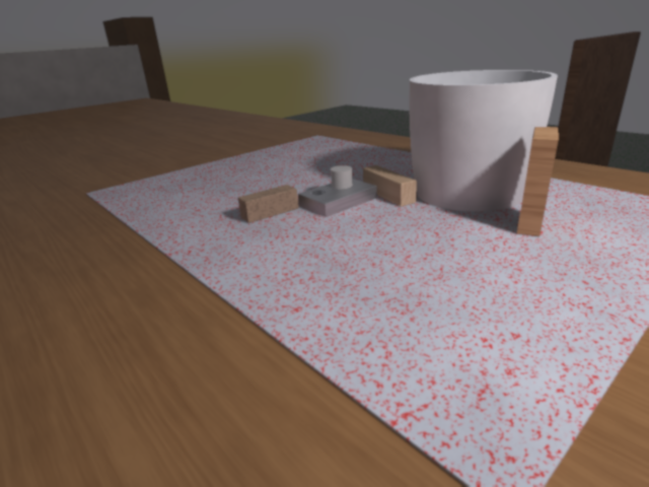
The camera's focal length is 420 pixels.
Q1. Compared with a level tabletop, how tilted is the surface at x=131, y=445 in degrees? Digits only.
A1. 0

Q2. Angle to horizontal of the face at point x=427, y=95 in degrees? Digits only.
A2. 89

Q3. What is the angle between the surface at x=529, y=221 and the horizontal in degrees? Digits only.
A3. 90

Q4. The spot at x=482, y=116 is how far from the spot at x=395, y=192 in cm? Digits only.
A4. 11.3

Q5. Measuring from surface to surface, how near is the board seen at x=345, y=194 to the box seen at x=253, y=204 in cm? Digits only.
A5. 0.5

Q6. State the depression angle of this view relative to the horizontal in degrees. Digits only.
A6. 26

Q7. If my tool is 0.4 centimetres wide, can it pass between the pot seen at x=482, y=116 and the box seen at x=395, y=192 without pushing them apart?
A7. yes

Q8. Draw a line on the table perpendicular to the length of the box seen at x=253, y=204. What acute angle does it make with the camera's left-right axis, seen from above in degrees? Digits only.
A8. 57

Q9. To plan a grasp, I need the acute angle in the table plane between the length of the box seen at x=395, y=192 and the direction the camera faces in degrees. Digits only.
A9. 26

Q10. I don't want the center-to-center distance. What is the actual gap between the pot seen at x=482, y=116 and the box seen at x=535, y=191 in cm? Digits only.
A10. 1.0

